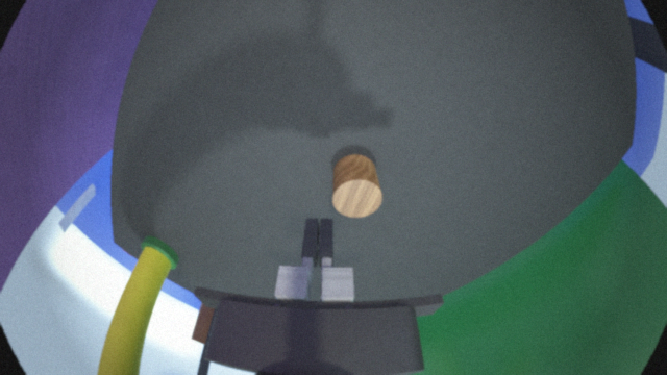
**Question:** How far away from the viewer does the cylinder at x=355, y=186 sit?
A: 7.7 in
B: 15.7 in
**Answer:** A

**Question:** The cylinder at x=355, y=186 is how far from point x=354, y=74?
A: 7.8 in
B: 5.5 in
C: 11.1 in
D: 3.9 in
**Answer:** D

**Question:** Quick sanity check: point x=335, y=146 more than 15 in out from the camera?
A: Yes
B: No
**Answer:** B

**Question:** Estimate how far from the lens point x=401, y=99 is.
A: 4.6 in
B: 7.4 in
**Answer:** B

